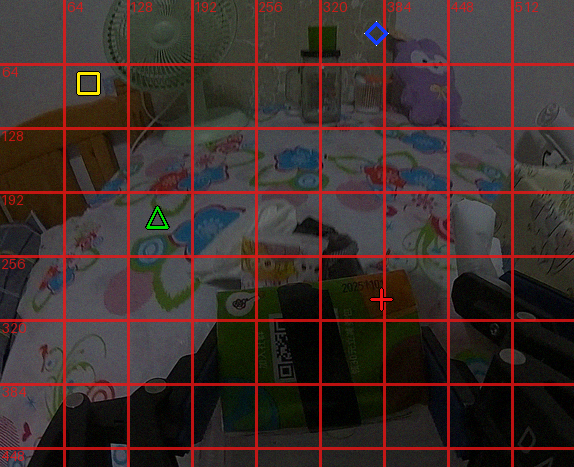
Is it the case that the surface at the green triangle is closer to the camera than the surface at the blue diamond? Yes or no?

Yes

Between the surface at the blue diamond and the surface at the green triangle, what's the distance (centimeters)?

About 58.4 centimetres

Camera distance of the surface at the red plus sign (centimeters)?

About 10.2 centimetres

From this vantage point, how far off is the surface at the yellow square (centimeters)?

About 56.0 centimetres

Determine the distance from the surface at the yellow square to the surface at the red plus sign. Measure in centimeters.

About 80.6 centimetres

